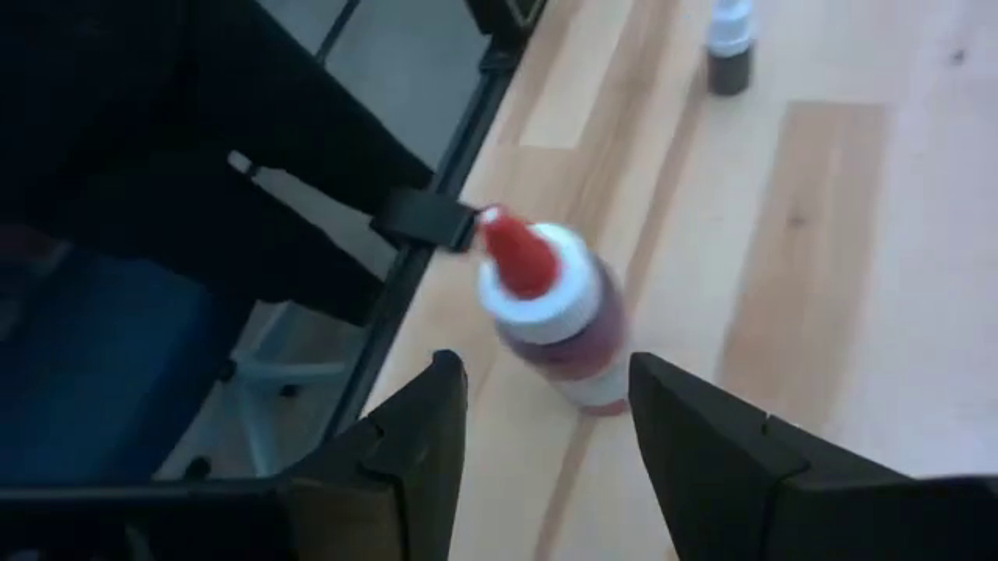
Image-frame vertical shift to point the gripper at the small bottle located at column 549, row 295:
up
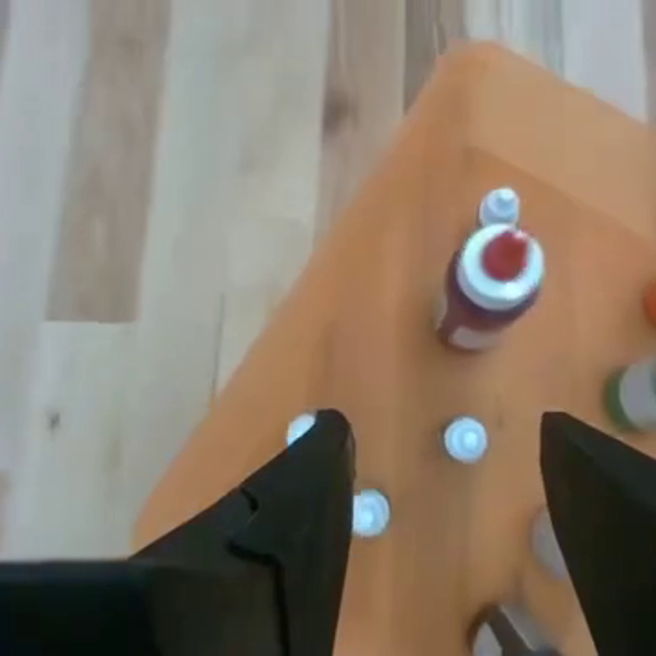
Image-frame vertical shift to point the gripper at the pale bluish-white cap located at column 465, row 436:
down
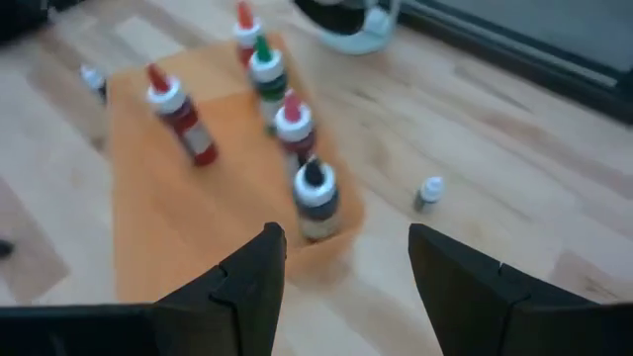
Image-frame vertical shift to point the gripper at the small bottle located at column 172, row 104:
up
